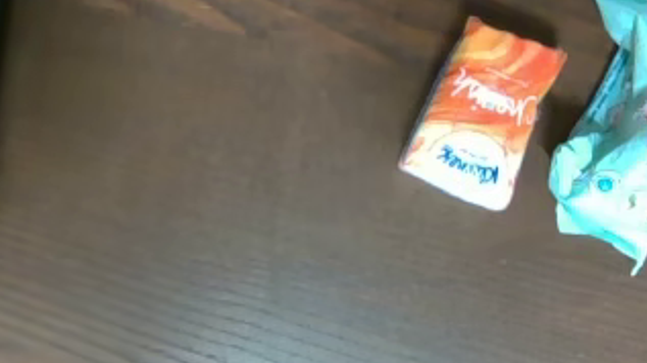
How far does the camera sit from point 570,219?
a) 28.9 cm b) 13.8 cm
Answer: a
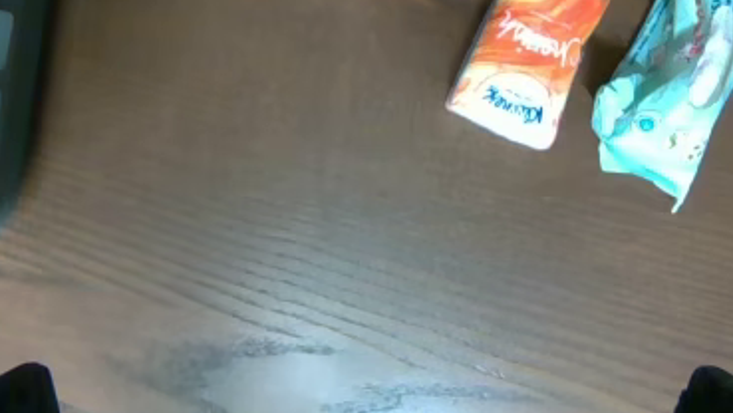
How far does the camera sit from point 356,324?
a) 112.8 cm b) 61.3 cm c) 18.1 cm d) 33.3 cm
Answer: d
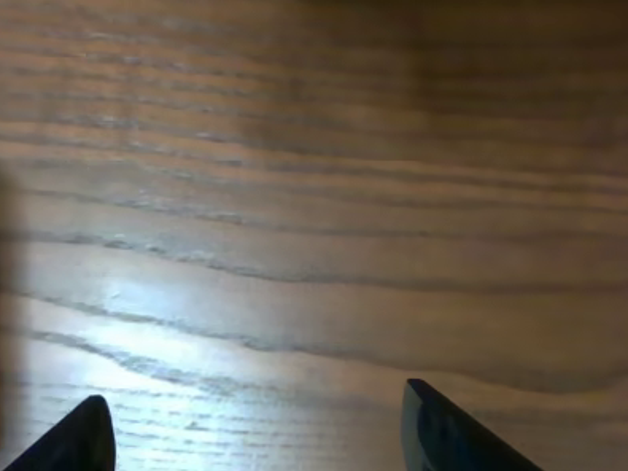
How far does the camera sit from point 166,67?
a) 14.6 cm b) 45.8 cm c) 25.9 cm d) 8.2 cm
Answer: a
